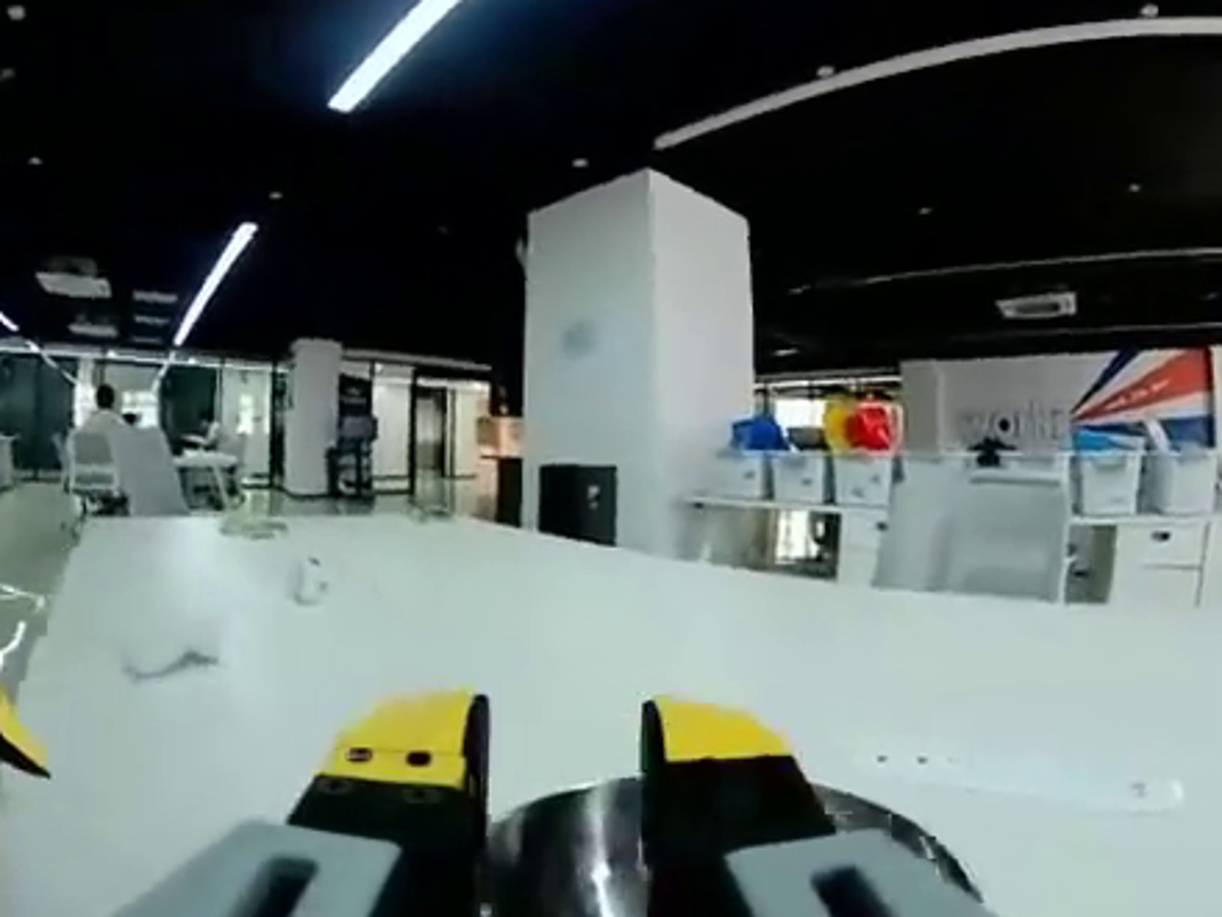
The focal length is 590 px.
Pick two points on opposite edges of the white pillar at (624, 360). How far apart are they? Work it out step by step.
True size: about 139.8 cm
Edges: (525, 359), (750, 362)
Apparent size = sqrt((750 - 525)^2 + (362 - 359)^2) = 225 px
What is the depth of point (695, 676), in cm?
58.6
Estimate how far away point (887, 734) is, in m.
0.405
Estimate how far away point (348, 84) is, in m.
2.205
